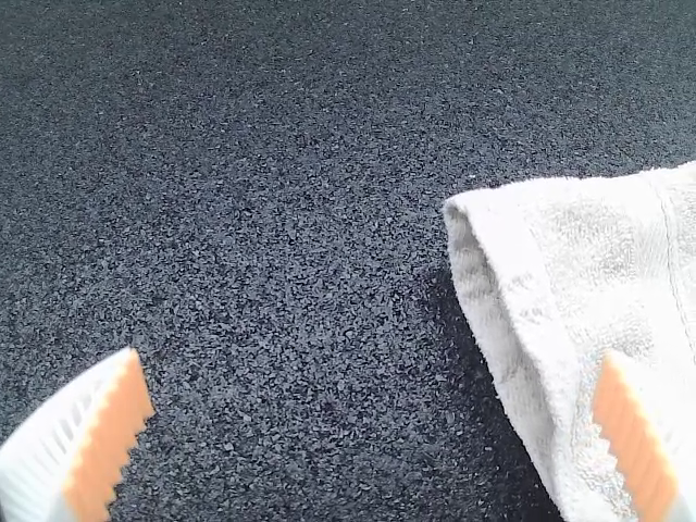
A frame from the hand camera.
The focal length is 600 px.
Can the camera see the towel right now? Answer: yes
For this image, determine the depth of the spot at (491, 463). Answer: About 17.7 cm.
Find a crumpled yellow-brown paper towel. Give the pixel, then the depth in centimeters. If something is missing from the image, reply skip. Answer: skip
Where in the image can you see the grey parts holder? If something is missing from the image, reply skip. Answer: skip
